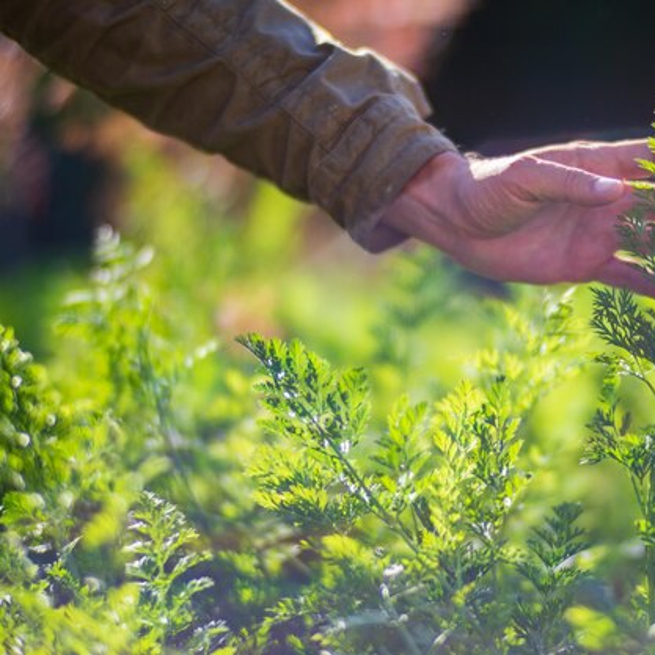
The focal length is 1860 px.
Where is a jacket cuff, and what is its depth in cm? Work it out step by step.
Location: (374, 168)
Edges: (341, 225), (410, 104)
Size in the image = √((410 − 341)² + (225 − 104)²) = 139 px
True size ≈ 9.7 cm
Distance from the camera = focal length × true size ÷ size in the image = 1860 × 9.7 ÷ 139 = 129.8 cm
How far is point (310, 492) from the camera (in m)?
0.989
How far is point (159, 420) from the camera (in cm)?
130.3
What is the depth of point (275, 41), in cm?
129.3
